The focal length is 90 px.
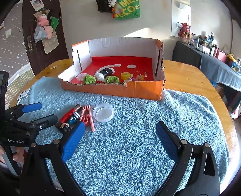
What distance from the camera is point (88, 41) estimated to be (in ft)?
1.075

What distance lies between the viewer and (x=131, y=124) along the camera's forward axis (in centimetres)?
15.8

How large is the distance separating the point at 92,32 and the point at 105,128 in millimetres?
1471

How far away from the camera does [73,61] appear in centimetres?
28.0

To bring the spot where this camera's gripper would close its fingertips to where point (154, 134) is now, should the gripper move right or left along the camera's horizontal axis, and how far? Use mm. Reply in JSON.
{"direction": "right", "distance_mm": 58}

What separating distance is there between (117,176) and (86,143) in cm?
7.3

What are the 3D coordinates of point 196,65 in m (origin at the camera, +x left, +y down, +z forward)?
(-0.632, -0.256, 0.539)

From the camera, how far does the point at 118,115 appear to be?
0.580 feet

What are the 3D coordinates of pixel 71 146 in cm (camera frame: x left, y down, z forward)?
(4.6, 4.8, 7.0)

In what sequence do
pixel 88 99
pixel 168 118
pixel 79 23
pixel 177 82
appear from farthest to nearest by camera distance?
pixel 79 23, pixel 177 82, pixel 88 99, pixel 168 118

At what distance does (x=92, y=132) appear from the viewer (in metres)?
0.149

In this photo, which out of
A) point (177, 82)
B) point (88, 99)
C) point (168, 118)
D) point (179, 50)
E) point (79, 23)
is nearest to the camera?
point (168, 118)

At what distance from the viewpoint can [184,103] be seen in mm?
183

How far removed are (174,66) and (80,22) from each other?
149.7cm

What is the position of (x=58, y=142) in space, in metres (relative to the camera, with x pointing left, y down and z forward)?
(0.056, 0.041, 0.063)

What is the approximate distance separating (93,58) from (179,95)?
0.355m

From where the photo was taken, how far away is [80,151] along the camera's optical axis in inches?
4.83

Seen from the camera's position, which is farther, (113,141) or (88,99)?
(88,99)

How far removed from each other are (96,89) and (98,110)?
5.2cm

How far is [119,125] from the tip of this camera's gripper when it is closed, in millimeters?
34

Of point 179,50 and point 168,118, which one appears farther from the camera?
point 179,50

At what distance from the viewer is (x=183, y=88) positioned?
0.766 ft

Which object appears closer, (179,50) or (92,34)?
(179,50)

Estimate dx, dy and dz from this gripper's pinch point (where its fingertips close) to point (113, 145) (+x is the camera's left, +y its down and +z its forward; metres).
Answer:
(0.011, 0.041, 0.003)

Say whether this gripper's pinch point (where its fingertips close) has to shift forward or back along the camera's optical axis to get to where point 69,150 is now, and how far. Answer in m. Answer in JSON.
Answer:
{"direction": "back", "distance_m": 0.064}

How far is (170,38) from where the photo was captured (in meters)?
0.955

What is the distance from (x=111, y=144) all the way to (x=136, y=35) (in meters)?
1.315
